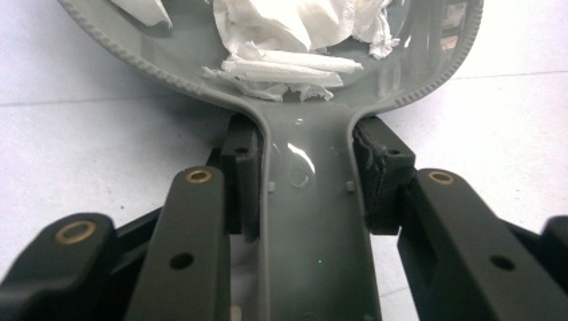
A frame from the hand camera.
Input: Which lies at a shorter distance from the camera: the spot at [252, 42] or the spot at [107, 220]?
Output: The spot at [107, 220].
Input: I need the actual distance from the spot at [465, 198] to the spot at [252, 42], not the on-screen one. In millimeters, please. Roughly is fine.
Output: 83 mm.
Input: Report the depth value at the spot at [434, 135]. In millimeters, please. Roughly is fine.
Output: 141 mm.
Input: the spot at [125, 198] further from lens than the spot at [468, 74]
Reply YES or NO.
Output: NO.
Input: Depth estimate for the spot at [46, 102], please. In millimeters, please. Roughly is fine.
Output: 101 mm.
Input: Quick one: depth of the spot at [465, 198]? In millimeters, please. Roughly is fine.
Output: 66 mm.
